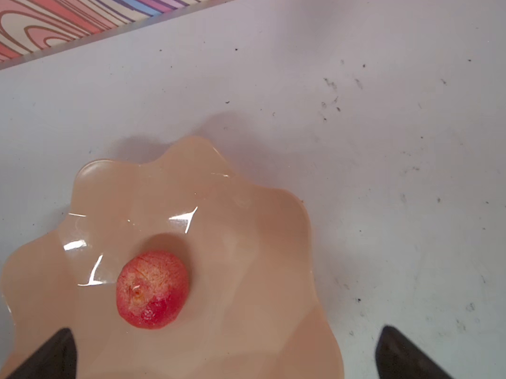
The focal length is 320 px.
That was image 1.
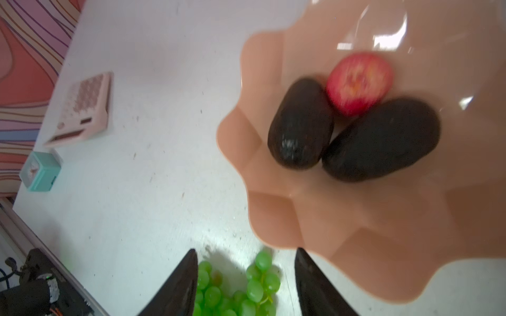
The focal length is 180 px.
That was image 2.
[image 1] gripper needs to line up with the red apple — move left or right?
Left.
